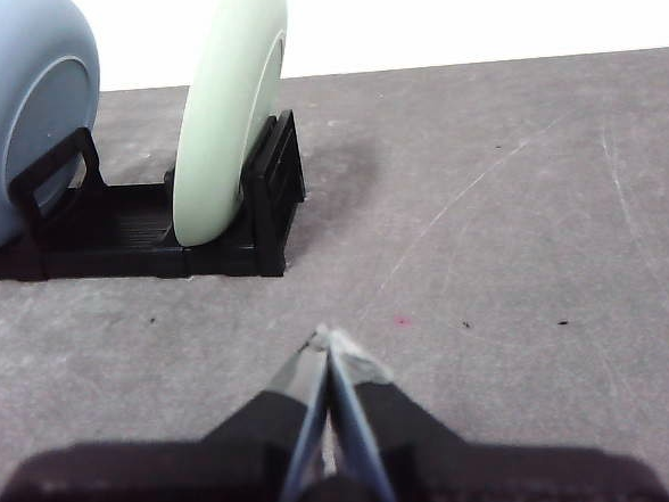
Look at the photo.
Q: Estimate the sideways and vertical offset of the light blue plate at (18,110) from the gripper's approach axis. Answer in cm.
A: left by 19.1 / up by 3.4
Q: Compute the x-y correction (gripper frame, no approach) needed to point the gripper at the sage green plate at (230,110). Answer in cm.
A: left by 5.2 / up by 4.0
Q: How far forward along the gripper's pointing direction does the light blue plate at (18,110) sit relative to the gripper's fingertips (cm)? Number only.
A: 21.1
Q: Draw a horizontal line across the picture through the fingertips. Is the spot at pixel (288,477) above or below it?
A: below
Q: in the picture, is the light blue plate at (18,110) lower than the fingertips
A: no
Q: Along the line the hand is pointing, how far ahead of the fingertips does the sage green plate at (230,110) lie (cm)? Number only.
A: 16.3
